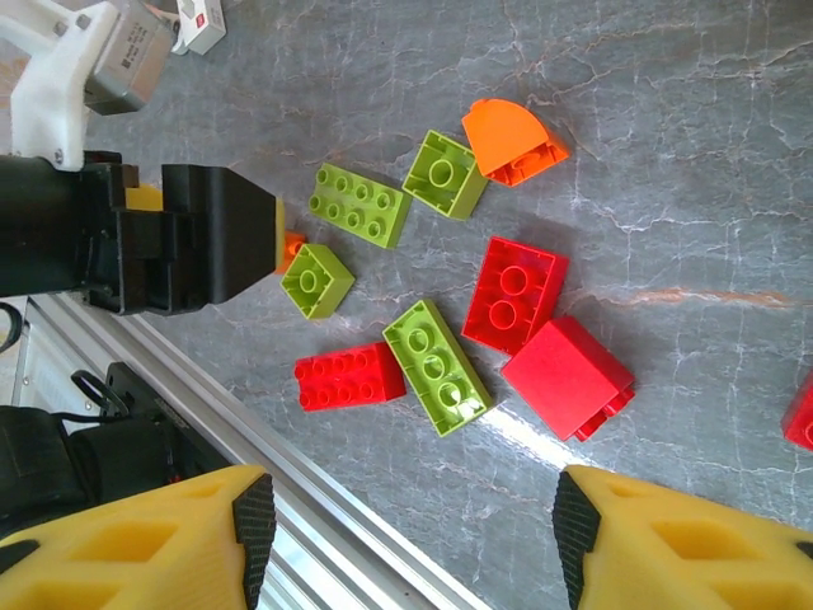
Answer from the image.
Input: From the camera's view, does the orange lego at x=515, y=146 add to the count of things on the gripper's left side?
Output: no
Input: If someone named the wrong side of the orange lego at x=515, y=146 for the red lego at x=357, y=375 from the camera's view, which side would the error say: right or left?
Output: right
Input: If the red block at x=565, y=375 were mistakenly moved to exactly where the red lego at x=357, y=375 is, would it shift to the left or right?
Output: left
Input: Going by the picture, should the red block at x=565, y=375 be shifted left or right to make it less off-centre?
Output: left
